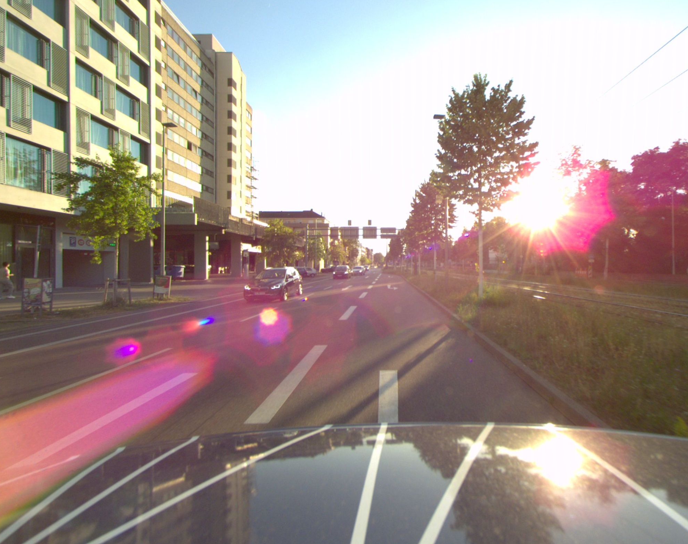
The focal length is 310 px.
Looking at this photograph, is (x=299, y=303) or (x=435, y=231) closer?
(x=299, y=303)

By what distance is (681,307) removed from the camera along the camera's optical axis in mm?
8848

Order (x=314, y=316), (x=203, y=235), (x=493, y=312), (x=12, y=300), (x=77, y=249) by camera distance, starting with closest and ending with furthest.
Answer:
(x=493, y=312)
(x=314, y=316)
(x=12, y=300)
(x=77, y=249)
(x=203, y=235)

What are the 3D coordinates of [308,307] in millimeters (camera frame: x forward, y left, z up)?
(13153, 1312, -1430)

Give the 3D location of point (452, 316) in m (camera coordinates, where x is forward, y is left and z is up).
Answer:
(9.10, -3.30, -1.32)

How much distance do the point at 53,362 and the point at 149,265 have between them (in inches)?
823

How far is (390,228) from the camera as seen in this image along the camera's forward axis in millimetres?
46180

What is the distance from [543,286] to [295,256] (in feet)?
78.7

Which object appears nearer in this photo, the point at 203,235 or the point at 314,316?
the point at 314,316

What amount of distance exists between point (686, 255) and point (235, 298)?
35.1m

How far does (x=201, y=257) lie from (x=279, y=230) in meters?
7.89

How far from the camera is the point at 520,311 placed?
8.34 meters

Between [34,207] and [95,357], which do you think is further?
[34,207]

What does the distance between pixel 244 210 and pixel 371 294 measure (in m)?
49.1

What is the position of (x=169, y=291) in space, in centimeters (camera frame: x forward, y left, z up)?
(1659, 829, -92)

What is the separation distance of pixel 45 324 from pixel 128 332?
12.4ft

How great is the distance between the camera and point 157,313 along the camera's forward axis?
1370 centimetres

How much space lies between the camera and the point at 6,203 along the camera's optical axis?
16452 mm

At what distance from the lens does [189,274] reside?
33094 millimetres

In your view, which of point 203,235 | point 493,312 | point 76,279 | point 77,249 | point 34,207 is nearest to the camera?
point 493,312

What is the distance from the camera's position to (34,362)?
6972 millimetres

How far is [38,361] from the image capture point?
278 inches

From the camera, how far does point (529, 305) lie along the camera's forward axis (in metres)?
9.00
